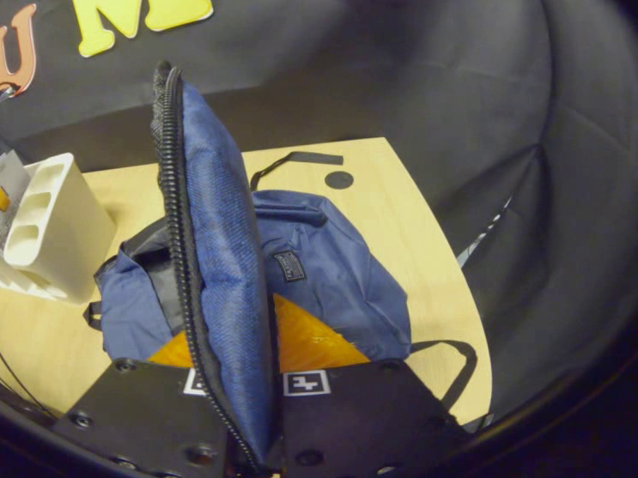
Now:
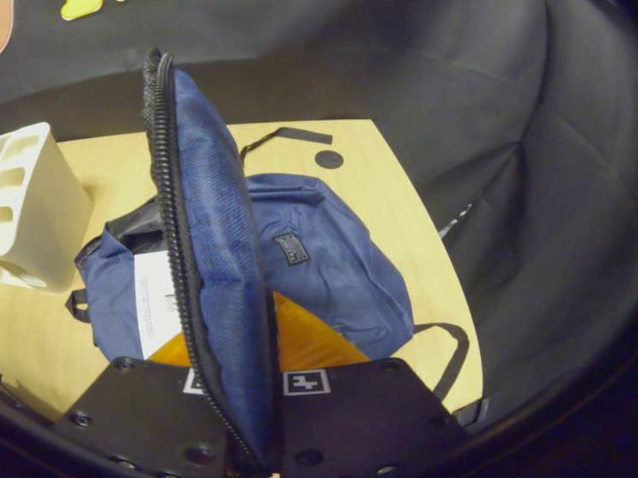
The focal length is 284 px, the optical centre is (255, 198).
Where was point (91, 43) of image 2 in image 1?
[108, 78]
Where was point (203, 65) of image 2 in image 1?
[211, 95]
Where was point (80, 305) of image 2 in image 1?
[95, 315]
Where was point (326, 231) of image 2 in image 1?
[326, 251]
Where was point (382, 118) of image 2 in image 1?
[394, 135]
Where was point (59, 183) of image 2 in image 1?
[83, 206]
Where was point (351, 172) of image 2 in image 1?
[361, 191]
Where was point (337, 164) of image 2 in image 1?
[347, 184]
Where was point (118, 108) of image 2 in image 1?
[138, 141]
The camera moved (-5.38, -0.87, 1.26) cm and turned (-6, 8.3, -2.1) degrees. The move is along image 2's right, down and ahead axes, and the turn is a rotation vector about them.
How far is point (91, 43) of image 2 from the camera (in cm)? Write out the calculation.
Same point in image 1: (108, 78)
Lens distortion: too large to triangulate
Depth by eye ≈ 44.6 cm
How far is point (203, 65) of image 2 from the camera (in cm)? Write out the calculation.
Same point in image 1: (211, 95)
Lens distortion: too large to triangulate
Depth by eye ≈ 49.2 cm
